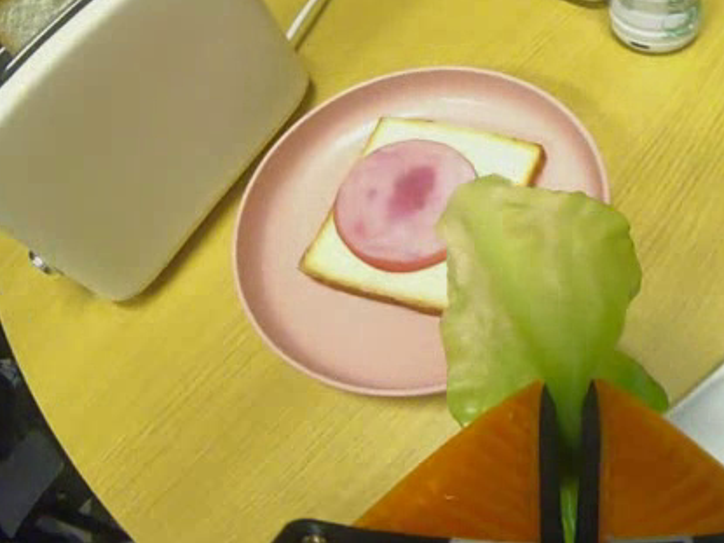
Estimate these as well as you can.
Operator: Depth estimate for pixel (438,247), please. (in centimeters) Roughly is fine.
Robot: 30
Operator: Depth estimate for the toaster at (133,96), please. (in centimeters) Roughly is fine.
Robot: 29
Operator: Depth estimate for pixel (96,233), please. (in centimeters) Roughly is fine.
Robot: 33
